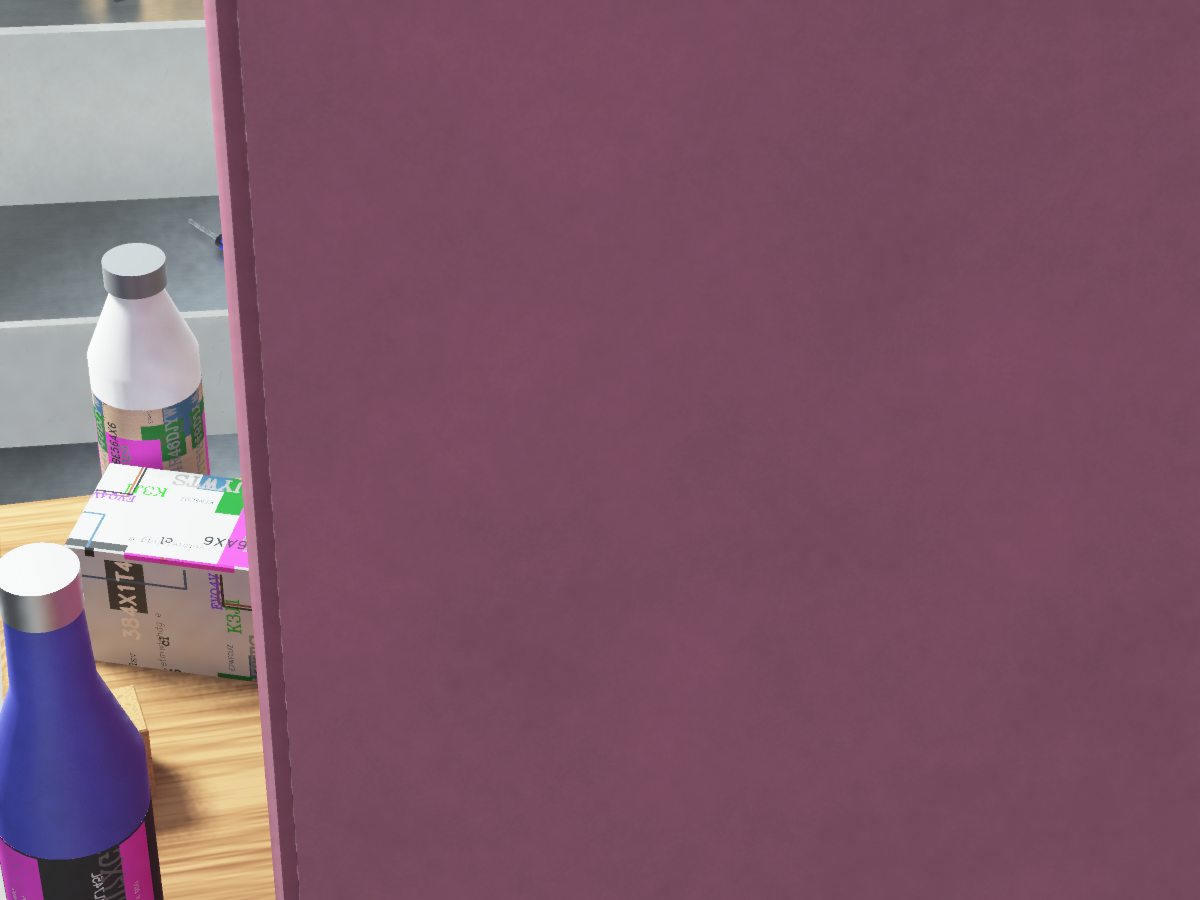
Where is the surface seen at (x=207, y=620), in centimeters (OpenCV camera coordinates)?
(-18.6, 8.1, 110.4)

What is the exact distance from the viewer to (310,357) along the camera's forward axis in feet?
1.421

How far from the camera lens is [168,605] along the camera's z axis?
3.617 feet

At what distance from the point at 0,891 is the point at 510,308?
167.7 centimetres

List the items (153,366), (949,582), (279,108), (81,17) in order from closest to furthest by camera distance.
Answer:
(279,108) < (949,582) < (153,366) < (81,17)

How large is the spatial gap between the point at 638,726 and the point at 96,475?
2.017 metres

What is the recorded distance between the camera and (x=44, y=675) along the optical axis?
83.7 centimetres

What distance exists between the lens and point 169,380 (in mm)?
1122

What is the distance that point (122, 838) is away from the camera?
0.880 metres

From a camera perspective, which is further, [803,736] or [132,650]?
[132,650]

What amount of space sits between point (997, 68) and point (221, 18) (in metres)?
0.139

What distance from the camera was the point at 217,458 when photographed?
2.478 m

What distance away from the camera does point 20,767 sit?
0.855 m

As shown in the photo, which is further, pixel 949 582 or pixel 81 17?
pixel 81 17

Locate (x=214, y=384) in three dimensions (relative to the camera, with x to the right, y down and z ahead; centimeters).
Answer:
(-43.1, -7.3, 260.0)

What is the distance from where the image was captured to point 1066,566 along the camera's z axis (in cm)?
49.8

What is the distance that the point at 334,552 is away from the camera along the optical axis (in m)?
0.461

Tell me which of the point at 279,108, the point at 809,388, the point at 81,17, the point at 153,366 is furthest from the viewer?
the point at 81,17

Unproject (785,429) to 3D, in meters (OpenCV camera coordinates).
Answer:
(0.037, -0.004, 0.463)

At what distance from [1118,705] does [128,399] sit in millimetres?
693

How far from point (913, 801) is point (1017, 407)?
110 millimetres

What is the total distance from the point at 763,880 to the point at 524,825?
62 mm

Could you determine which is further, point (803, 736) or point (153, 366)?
point (153, 366)
